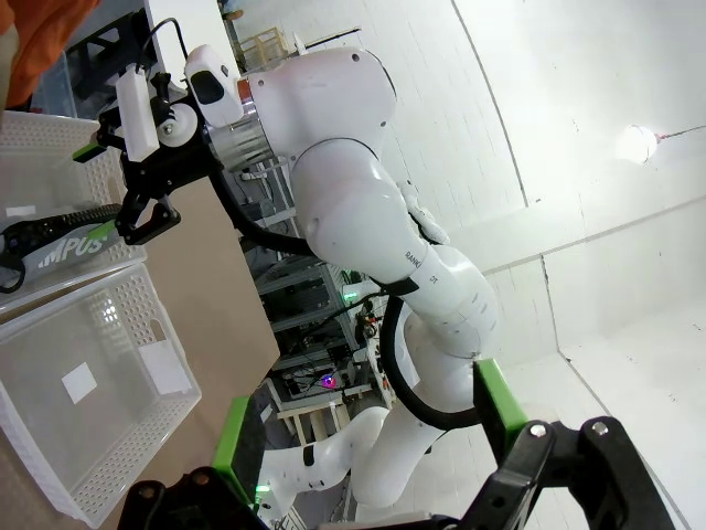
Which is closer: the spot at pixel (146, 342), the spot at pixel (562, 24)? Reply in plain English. The spot at pixel (146, 342).
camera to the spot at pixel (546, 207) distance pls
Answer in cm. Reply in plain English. 383 cm, roughly.
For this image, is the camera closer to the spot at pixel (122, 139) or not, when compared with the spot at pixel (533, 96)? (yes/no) yes
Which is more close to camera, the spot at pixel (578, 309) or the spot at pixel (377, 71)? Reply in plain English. Pretty sure it's the spot at pixel (377, 71).
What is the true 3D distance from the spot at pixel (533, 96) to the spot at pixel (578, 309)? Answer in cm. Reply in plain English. Around 238 cm.
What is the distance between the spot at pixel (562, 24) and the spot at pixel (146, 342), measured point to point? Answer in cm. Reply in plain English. ~458 cm
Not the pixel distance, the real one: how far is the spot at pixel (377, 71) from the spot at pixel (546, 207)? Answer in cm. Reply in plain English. Somewhere around 404 cm.
